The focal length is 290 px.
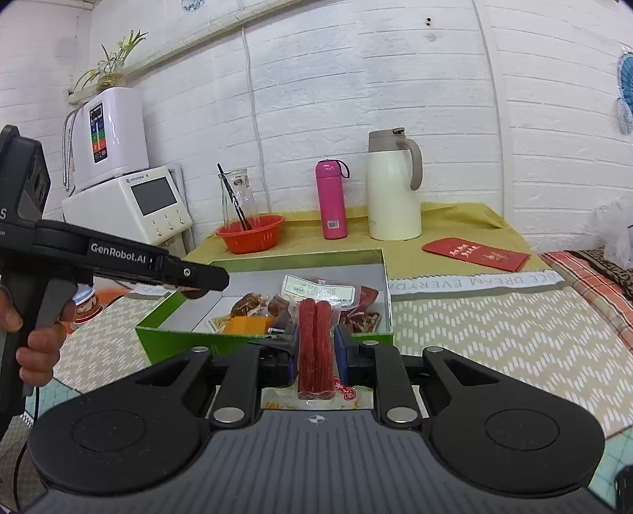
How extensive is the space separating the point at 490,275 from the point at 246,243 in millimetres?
533

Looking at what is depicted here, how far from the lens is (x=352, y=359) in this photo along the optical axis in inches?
3.60

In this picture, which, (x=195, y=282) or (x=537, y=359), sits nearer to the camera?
(x=195, y=282)

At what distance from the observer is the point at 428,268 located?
49.0cm

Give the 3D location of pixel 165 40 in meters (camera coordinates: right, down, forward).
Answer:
(-0.507, -0.722, 0.685)

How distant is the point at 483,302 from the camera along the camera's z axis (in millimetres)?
353

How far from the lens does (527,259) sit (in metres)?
0.45

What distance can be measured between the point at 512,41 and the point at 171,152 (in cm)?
108.6

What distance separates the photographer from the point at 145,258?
0.14 meters

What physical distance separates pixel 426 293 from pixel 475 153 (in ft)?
1.57

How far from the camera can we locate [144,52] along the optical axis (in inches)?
27.94

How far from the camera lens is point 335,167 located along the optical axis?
0.69 m

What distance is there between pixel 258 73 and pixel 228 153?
254 millimetres

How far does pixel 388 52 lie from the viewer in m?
0.61

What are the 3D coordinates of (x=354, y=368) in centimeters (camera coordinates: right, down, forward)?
(1.1, 3.5, 8.7)

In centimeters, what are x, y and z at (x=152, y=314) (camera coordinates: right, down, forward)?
(-20.0, 6.9, 31.4)

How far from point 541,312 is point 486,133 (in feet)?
1.75

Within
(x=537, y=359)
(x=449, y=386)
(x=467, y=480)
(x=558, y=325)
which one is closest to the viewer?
(x=467, y=480)

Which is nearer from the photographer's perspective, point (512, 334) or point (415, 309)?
point (512, 334)

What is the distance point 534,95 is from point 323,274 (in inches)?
29.25

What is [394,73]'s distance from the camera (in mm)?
631

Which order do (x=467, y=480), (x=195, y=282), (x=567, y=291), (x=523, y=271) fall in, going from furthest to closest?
(x=523, y=271)
(x=567, y=291)
(x=195, y=282)
(x=467, y=480)

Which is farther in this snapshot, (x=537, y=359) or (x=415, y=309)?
(x=415, y=309)
